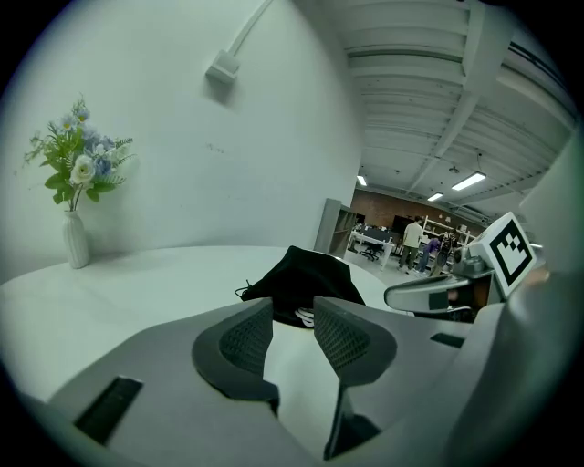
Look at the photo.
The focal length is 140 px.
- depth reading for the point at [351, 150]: 1385 millimetres
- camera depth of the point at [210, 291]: 253 millimetres
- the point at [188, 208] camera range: 367 millimetres
